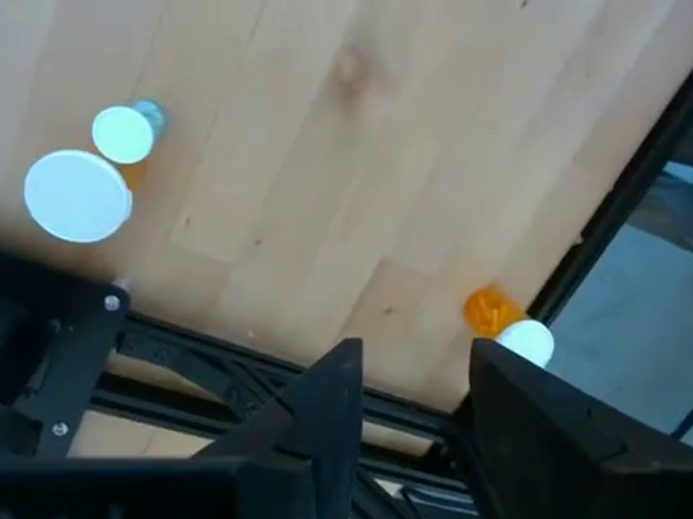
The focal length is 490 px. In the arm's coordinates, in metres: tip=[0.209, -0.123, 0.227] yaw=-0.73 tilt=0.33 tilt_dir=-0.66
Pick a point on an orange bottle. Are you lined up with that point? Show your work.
Orange bottle: at (493, 311)
Going straight down, the gripper lands at: (270, 196)
Error right in the picture ≈ 0.161 m
Error up in the picture ≈ -0.095 m
Picture right, in the arm's axes = (cos(yaw), sin(yaw)) = (cos(-0.73), sin(-0.73)) = (0.745, -0.667)
Picture up, in the arm's axes = (-sin(yaw), cos(yaw)) = (0.667, 0.745)
Move = error right × picture right + error up × picture up = 0.161 × (0.745, -0.667) + (-0.095) × (0.667, 0.745) = (0.057, -0.178) m
New position = tip + move = (0.209, -0.123) + (0.057, -0.178) = (0.266, -0.301) m
Distance to move = √(0.057² + (-0.178)²) = 0.187 m
Lined up (within 0.02 m)? 0.187 ≥ 0.02, so no
